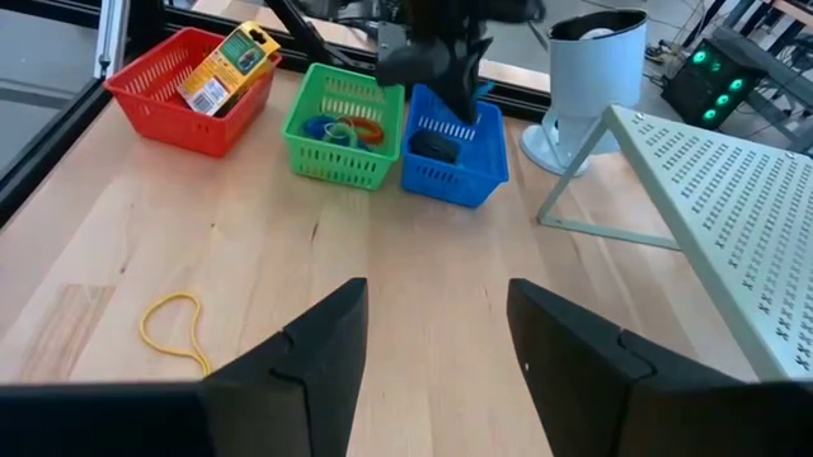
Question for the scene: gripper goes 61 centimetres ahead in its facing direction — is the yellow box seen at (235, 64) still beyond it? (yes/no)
No
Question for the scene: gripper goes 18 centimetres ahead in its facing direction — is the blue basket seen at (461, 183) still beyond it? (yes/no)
Yes
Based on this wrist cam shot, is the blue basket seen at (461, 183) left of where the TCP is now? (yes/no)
No
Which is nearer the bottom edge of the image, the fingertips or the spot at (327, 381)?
The spot at (327, 381) is nearer the bottom of the image than the fingertips.
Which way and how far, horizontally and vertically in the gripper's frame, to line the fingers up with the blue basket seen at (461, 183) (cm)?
It's 4.9 centimetres right and 5.6 centimetres down.
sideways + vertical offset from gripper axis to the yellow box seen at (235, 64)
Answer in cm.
Move 19.4 centimetres left and 6.4 centimetres up.
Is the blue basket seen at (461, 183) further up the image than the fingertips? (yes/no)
Yes.
